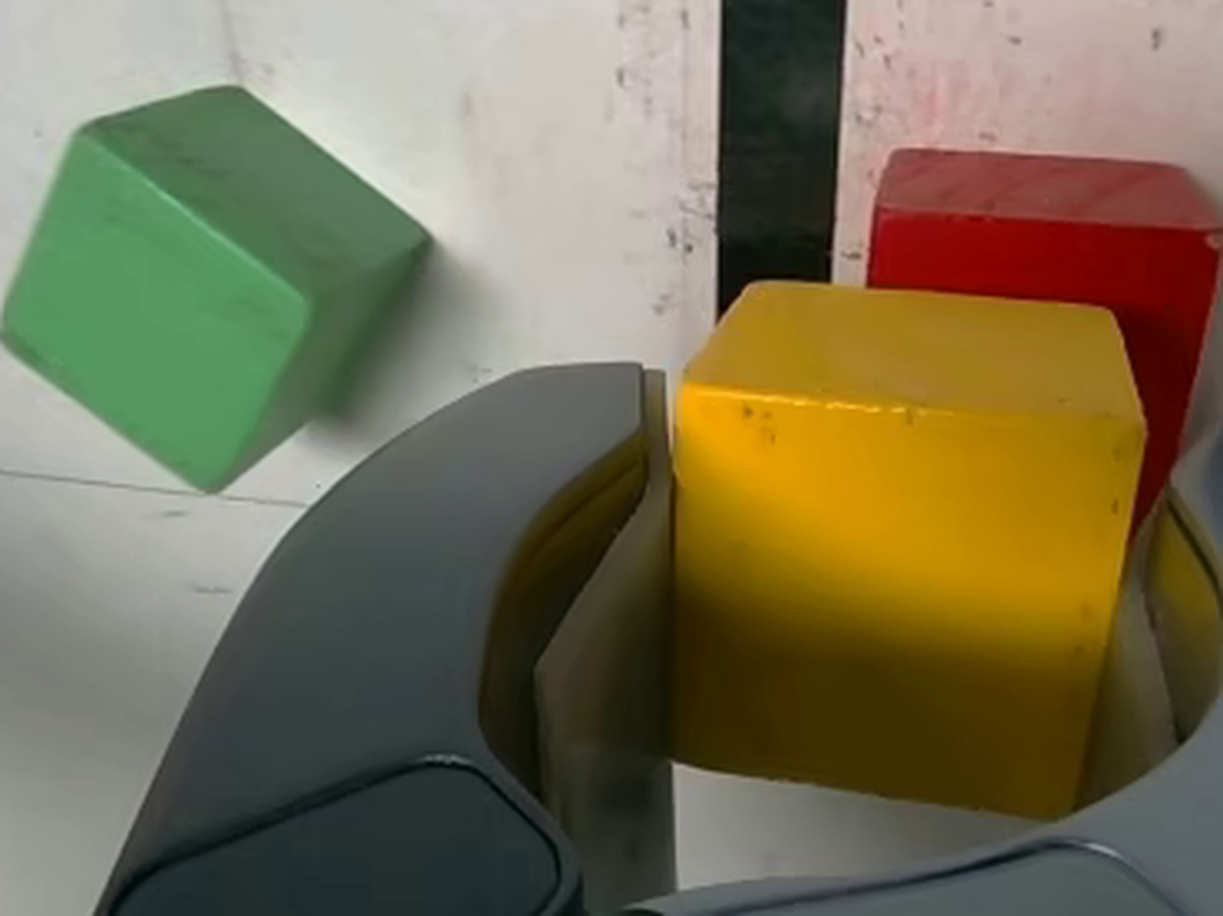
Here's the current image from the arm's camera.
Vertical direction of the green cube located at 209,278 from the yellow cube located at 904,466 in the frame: up
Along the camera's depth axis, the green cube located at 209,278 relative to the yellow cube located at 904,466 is farther.
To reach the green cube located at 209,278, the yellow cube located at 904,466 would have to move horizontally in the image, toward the left.
